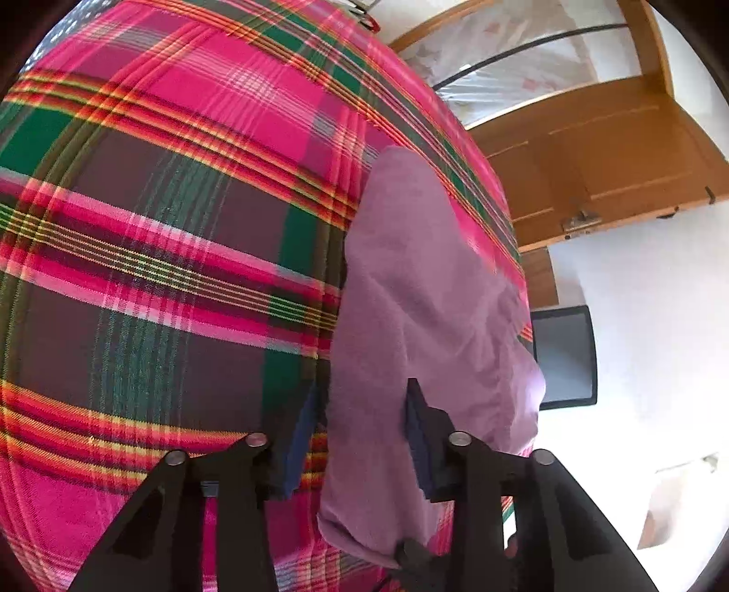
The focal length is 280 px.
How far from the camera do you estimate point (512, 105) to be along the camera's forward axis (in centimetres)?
121.5

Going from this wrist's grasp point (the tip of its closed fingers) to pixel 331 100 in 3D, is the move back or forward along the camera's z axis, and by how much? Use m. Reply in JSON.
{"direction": "forward", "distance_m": 0.038}

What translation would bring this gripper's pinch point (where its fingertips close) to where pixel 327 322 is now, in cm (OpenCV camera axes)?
(-1.7, -3.1, 0.4)

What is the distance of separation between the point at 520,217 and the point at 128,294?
1.27 m

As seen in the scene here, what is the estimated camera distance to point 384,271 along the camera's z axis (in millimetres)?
129

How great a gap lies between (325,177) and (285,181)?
1.18 inches

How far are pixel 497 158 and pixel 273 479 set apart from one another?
1624 mm

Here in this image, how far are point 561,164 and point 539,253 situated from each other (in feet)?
1.51

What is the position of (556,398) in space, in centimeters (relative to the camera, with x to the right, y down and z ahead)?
(78.4, 34.5, 91.6)

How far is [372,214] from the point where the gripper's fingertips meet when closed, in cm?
8.6

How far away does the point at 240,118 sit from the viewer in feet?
0.37

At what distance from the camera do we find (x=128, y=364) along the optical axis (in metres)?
0.07

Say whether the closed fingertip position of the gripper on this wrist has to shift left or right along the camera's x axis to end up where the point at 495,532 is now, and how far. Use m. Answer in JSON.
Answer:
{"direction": "right", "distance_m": 0.026}

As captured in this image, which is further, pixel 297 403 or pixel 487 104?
pixel 487 104

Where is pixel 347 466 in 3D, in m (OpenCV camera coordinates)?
(-0.007, 0.063, 0.104)

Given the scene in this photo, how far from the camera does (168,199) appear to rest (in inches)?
3.35

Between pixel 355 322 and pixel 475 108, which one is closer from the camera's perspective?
pixel 355 322

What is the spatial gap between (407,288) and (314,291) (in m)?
0.04

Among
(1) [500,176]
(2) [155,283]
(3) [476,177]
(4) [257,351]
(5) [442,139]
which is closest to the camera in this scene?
(2) [155,283]

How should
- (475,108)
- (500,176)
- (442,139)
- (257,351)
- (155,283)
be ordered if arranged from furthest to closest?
(475,108), (500,176), (442,139), (257,351), (155,283)

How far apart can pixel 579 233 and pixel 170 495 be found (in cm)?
121.9

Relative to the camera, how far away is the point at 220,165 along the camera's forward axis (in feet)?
0.34

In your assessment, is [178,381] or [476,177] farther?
[476,177]

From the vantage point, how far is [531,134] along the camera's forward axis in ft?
3.54

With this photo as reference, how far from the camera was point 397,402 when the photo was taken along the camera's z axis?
0.347 feet

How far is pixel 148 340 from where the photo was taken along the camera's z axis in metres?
0.07

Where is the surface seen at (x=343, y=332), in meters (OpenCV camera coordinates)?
(-0.009, 0.008, 0.120)
